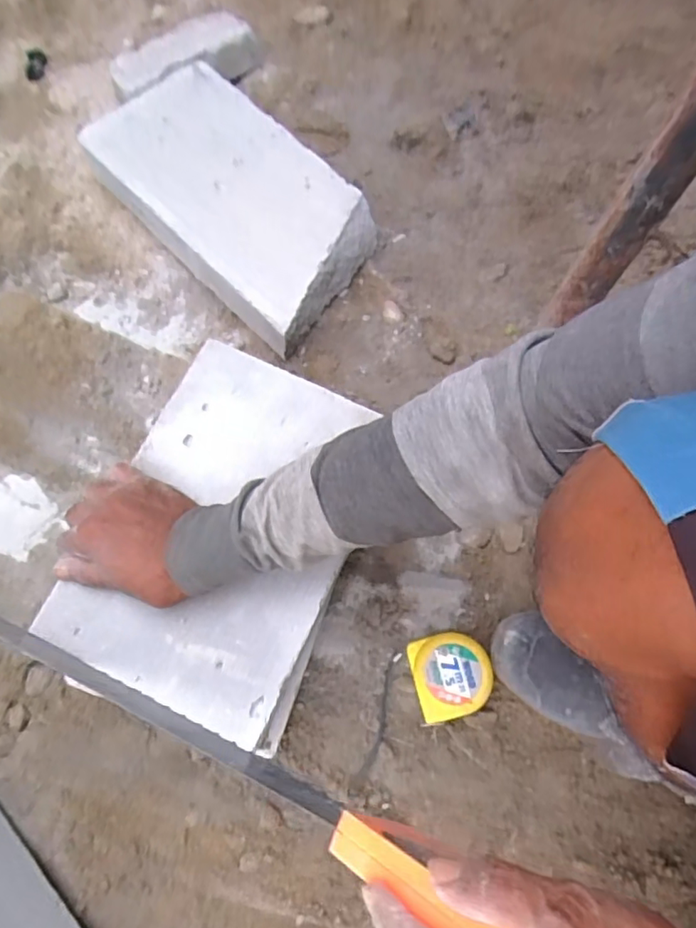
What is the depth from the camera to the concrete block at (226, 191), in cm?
69.8
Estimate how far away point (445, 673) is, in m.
0.52
